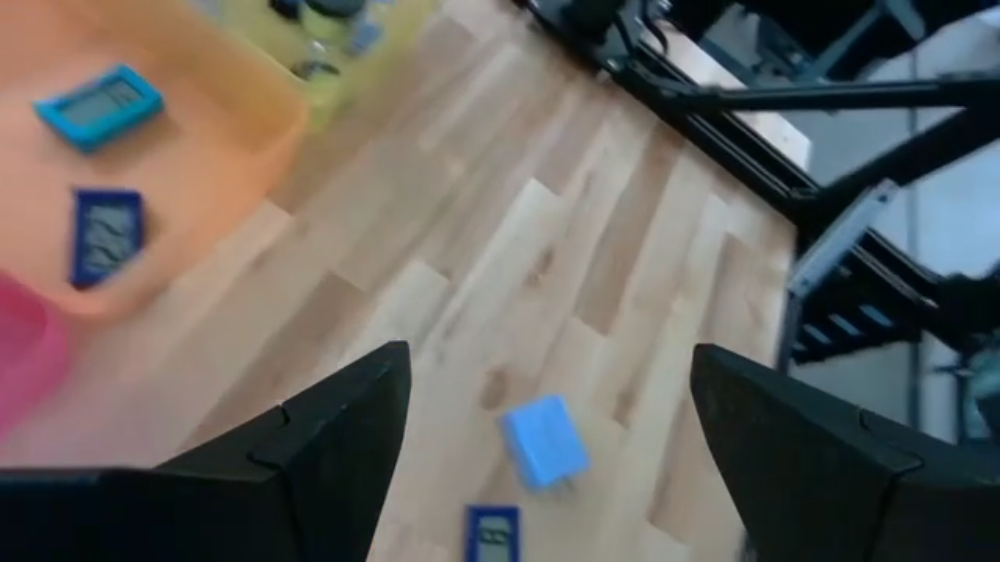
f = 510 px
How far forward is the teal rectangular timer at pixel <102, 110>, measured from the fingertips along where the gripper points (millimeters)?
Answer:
253 mm
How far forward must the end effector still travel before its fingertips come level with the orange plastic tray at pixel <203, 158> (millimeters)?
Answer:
273 mm
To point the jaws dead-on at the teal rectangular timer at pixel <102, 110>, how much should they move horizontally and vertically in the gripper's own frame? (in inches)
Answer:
10.9 in to the left, 2.0 in up
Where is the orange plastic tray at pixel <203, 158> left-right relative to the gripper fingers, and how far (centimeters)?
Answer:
22.6 cm to the left
